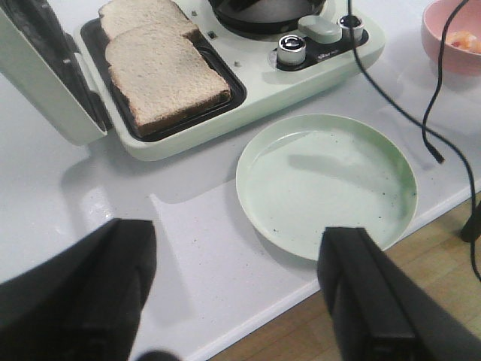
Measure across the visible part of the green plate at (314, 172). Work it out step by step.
Actual size ≈ 18.3 cm
Edge pixels: (240, 199), (411, 171)
Size in pixels = √((411 − 240)² + (199 − 171)²) = 173 px
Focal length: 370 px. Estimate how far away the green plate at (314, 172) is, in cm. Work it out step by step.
Depth = focal length × actual size ÷ size in pixels = 370 × 18.3 ÷ 173 = 39.1 cm
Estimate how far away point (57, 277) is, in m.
0.08
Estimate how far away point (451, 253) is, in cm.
118.0
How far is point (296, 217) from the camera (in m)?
0.38
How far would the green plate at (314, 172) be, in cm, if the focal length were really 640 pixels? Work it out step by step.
Depth = focal length × actual size ÷ size in pixels = 640 × 18.3 ÷ 173 = 67.7 cm
